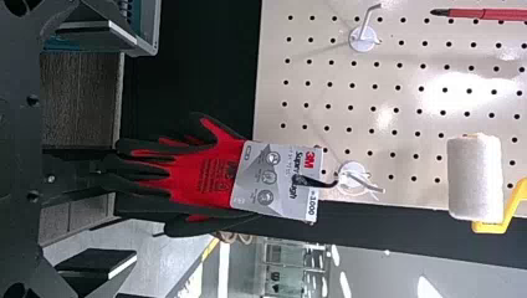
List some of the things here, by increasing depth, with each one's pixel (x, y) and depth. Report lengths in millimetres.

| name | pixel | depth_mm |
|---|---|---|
| white paint roller | [475, 179] | 247 |
| red screwdriver | [486, 14] | 277 |
| red and black glove | [200, 169] | 286 |
| white pegboard hook | [363, 37] | 347 |
| white pegboard | [393, 108] | 349 |

